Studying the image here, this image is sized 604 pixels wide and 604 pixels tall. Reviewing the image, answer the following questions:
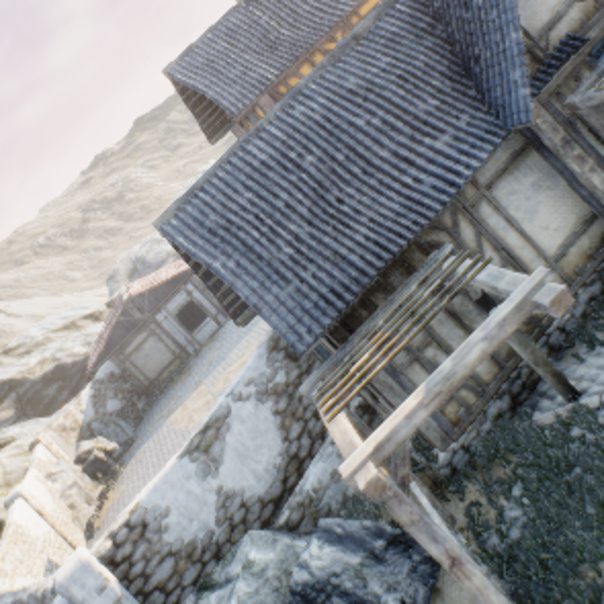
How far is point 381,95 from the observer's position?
12.3 meters

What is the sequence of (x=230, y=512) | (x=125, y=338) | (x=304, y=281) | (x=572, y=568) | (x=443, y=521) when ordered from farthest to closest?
(x=125, y=338) → (x=230, y=512) → (x=304, y=281) → (x=443, y=521) → (x=572, y=568)

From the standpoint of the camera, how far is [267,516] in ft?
45.2

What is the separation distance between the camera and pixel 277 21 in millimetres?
21530

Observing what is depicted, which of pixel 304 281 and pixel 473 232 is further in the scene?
pixel 473 232

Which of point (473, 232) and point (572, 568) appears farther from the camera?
point (473, 232)

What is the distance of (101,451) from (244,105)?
54.7 ft

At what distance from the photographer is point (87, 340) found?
147 ft

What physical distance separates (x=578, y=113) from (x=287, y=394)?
776 cm

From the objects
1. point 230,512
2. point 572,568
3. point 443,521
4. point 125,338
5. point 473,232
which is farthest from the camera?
point 125,338

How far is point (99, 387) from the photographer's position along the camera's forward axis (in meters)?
31.8

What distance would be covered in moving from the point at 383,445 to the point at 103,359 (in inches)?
1074

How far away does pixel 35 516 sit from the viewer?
2199 cm

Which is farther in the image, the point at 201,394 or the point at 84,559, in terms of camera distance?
the point at 201,394

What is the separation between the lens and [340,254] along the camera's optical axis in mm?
11101

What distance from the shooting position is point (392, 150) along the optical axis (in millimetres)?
11887

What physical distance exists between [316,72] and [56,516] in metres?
18.2

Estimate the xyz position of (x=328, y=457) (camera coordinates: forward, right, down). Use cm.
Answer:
(1360, 42, 282)

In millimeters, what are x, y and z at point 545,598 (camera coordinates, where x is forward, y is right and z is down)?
(8967, 2776, 3328)

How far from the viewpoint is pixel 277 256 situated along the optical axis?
11412mm

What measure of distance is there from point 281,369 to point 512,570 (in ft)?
19.8

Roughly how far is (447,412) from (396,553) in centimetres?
234

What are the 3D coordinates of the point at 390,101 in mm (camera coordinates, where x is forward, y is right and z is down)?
(12281, 1666, -3879)
